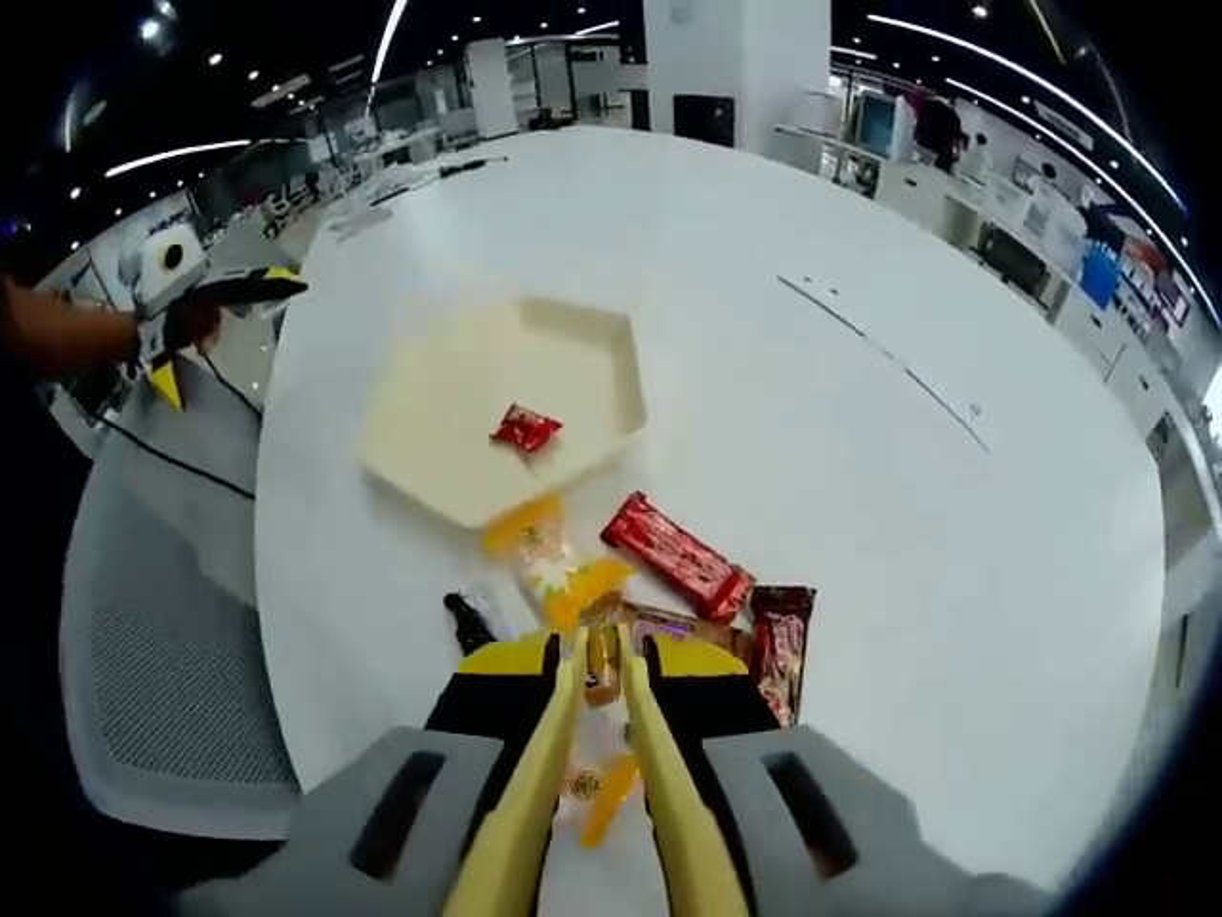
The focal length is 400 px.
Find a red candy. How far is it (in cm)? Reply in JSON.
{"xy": [684, 562], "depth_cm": 20.1}
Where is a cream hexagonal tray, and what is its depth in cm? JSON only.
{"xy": [554, 358], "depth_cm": 31.6}
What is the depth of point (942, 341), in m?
0.33
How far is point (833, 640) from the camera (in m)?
0.18
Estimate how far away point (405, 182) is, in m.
0.88
